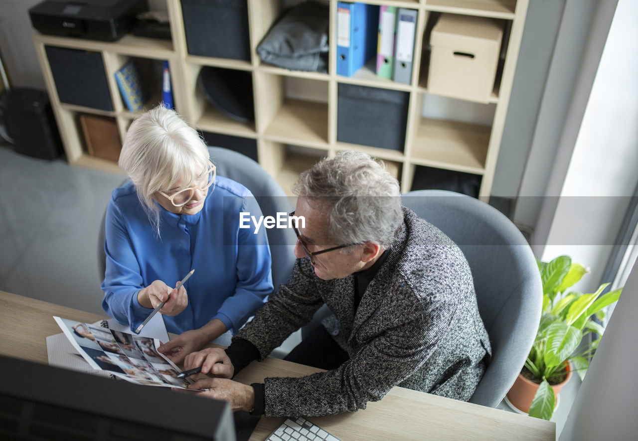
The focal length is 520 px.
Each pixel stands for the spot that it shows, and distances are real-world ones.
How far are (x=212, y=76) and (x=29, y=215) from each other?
4.35 ft

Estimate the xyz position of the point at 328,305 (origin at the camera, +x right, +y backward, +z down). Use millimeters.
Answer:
(26, -1411, 230)

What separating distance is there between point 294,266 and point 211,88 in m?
1.75

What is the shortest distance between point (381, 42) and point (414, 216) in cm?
142

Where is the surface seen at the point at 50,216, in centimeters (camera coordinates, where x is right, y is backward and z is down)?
(-154, -298, -3)

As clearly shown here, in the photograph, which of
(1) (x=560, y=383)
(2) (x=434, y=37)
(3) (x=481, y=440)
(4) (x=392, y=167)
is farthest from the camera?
(4) (x=392, y=167)

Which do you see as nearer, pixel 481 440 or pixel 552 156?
pixel 481 440

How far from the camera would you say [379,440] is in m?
1.08

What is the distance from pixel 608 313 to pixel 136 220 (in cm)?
184

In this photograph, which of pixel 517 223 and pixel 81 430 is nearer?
pixel 81 430

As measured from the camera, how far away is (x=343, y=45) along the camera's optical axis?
96.7 inches

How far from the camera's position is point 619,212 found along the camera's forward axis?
207 cm

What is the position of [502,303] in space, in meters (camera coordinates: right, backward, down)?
(0.50, -1.42, 0.23)

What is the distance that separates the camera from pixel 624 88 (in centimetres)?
192

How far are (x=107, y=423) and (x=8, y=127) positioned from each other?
346cm

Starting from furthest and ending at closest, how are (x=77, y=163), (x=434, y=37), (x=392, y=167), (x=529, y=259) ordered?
(x=77, y=163)
(x=392, y=167)
(x=434, y=37)
(x=529, y=259)

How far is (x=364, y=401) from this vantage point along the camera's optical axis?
3.65 feet

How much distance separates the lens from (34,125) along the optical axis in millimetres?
3275

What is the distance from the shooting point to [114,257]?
148 cm

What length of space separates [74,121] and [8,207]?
670 mm

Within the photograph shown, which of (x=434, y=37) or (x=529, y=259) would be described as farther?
(x=434, y=37)

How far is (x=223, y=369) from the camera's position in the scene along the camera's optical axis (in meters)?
1.19

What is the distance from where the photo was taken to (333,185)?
3.58 feet
